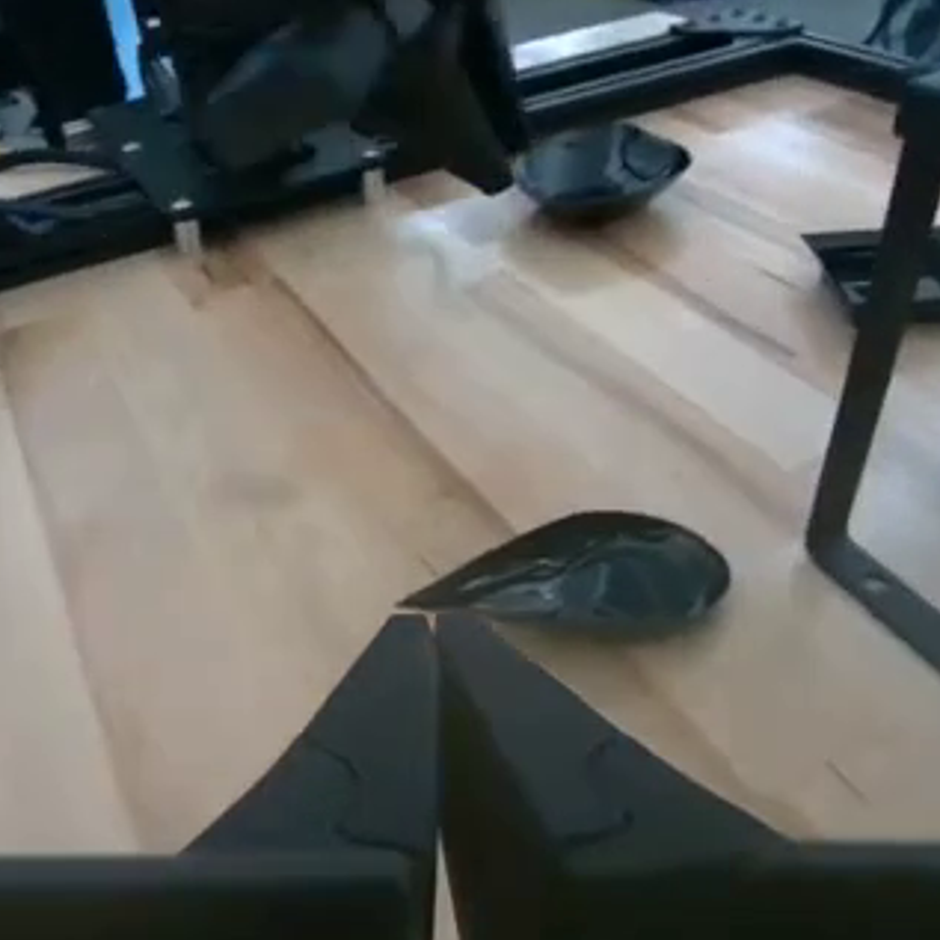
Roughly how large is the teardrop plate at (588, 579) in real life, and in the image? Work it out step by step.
Actual span: about 7.2 cm
Opposite edges: (471, 559), (728, 588)
Span in the image = sqrt((728 - 471)^2 + (588 - 559)^2) = 259 px
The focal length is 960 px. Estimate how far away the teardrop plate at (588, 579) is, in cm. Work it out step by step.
Depth = focal length * actual span / span in the image = 960 * 7.2 / 259 = 26.7 cm
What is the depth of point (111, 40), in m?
0.768
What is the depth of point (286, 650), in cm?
28.0
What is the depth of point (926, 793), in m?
0.224
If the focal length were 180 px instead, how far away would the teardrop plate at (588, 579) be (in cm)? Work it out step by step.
Depth = focal length * actual span / span in the image = 180 * 7.2 / 259 = 5.0 cm
